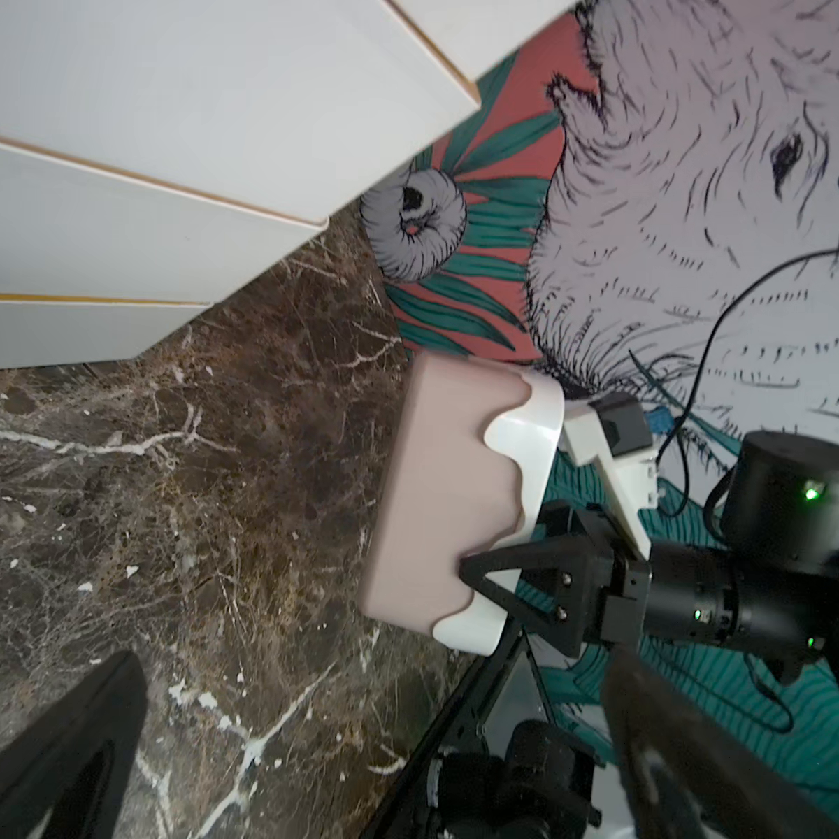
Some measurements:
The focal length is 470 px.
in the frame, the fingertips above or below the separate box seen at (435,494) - below
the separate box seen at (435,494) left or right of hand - right
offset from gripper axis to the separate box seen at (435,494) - 2 inches right, 4 inches down
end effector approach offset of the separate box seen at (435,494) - 7 inches
